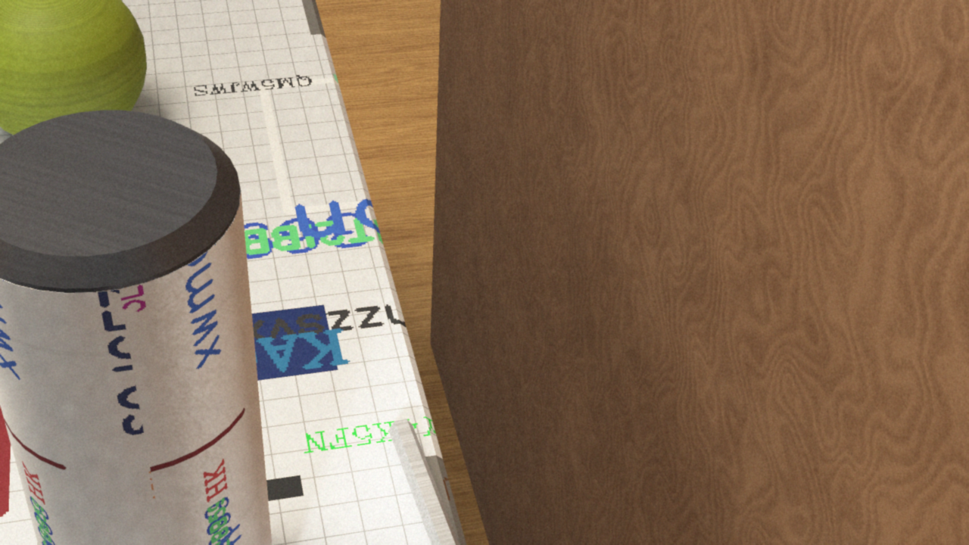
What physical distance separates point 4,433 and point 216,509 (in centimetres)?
12.0

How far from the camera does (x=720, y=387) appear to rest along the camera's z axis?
1.917ft

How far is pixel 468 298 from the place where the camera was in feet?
3.64

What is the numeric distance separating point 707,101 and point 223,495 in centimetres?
32.9

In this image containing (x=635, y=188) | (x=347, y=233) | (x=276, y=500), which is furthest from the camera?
(x=635, y=188)

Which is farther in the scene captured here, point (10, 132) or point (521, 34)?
point (521, 34)

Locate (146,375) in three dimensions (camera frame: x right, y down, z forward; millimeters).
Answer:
(-63, 19, 256)

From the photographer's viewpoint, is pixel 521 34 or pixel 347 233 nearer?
pixel 347 233

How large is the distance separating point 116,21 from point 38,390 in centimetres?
23.4

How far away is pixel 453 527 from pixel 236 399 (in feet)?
0.34

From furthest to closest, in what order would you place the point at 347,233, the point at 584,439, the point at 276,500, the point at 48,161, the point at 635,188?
the point at 584,439 → the point at 635,188 → the point at 347,233 → the point at 276,500 → the point at 48,161

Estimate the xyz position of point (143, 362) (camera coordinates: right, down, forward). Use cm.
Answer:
(-6.3, 1.7, 25.4)

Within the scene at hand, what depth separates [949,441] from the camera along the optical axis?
15.99 inches

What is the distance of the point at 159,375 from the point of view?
0.846 ft

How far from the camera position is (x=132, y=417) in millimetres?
262

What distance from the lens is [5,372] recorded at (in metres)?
0.26

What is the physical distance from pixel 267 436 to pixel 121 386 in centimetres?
13.4

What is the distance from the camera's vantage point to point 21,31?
1.465 feet

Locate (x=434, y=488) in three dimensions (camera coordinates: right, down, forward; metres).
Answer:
(-0.013, 0.058, 0.369)

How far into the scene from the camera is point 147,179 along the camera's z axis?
25.7cm

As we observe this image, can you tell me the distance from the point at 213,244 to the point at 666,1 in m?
0.38

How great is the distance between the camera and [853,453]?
469mm

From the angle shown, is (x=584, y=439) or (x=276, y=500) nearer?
(x=276, y=500)
